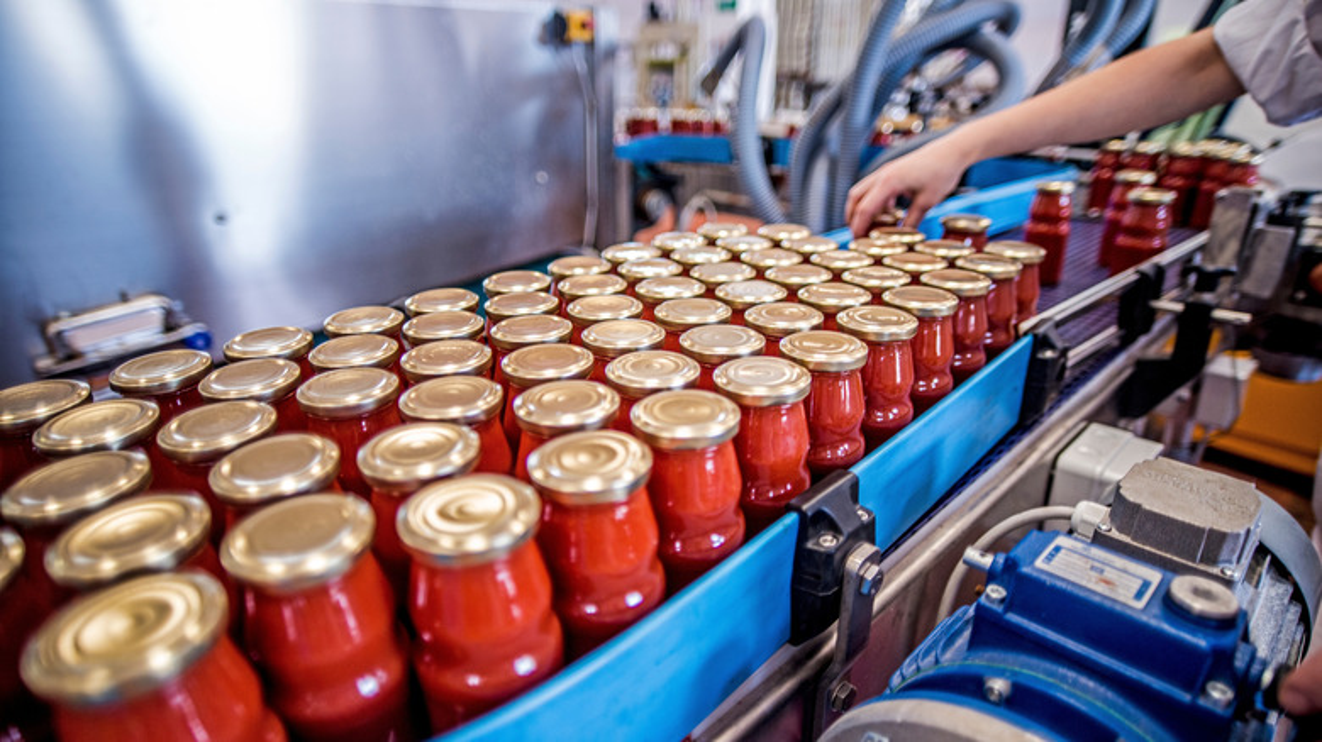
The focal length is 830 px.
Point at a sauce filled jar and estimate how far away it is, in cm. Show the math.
Position in the image: (478, 597)
Endpoints: (472, 475), (482, 712)
Size in pixels = sqrt((482 - 472)^2 + (712 - 475)^2) = 237 px
Real size ≈ 8.5 cm
Depth = focal length * real size / size in pixels = 830 * 8.5 / 237 = 29.8 cm
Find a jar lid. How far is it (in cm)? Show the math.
Position in the image: (126, 639)
Endpoints: (24, 680), (226, 598)
Size in pixels = sqrt((226 - 24)^2 + (680 - 598)^2) = 218 px
Real size ≈ 6.3 cm
Depth = focal length * real size / size in pixels = 830 * 6.3 / 218 = 24.0 cm
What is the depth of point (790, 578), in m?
0.406
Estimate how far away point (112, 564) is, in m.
0.268
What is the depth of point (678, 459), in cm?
35.7
